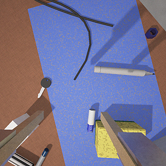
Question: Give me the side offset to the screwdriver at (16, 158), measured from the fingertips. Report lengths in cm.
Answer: About 13.3 centimeters left.

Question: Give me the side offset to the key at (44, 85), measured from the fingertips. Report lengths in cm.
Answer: About 7.3 centimeters left.

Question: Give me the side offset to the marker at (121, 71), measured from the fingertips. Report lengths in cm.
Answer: About 10.3 centimeters right.

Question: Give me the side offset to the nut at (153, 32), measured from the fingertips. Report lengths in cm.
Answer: About 17.8 centimeters right.

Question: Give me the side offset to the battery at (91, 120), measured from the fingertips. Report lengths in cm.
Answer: About 3.6 centimeters right.

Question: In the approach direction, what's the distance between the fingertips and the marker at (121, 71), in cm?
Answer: Approximately 6.9 centimeters.

